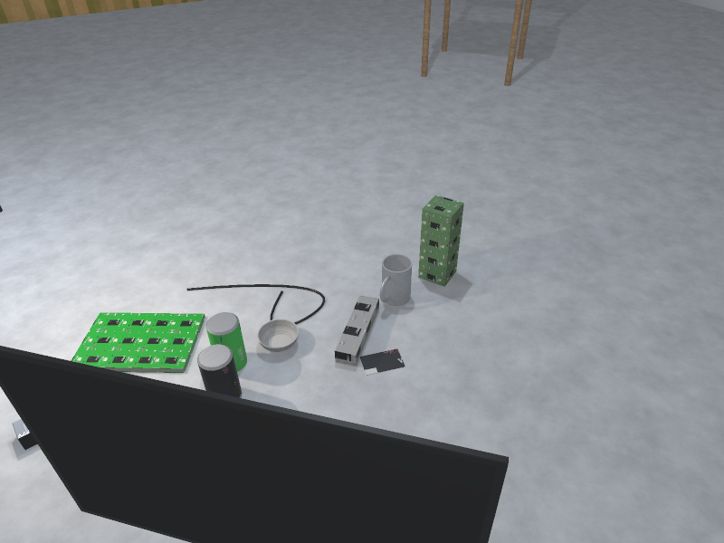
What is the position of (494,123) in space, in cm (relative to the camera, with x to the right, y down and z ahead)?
(51.0, -56.9, 212.9)

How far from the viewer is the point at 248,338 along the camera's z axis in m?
1.249

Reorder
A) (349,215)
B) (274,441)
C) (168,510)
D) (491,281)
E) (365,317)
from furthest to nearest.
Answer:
(349,215) → (491,281) → (365,317) → (168,510) → (274,441)

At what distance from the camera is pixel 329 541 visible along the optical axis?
0.681 metres

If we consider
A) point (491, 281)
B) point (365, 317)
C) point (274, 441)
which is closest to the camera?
point (274, 441)

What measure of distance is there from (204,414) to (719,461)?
36.15 inches

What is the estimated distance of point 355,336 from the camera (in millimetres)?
1198

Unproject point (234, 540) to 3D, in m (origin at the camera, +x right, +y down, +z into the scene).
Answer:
(-0.174, 0.368, 0.757)

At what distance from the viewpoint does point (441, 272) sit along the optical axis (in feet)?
4.447

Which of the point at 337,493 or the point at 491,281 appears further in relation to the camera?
the point at 491,281

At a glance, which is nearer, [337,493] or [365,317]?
[337,493]

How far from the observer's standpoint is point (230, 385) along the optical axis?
1.061 metres

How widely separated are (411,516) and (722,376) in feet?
2.890

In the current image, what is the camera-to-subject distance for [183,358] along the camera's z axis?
1.185 metres

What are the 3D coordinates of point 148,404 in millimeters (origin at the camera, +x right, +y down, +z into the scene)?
(-229, 144, 596)

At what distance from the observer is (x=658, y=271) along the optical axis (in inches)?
55.50

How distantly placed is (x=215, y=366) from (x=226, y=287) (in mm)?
394

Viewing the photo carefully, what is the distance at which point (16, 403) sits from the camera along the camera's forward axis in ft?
2.224

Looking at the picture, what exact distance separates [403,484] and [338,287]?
0.848 metres

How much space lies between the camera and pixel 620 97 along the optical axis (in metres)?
2.312

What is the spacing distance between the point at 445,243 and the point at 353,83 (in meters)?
1.445

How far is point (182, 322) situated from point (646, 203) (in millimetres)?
1365

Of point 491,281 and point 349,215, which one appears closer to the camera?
point 491,281
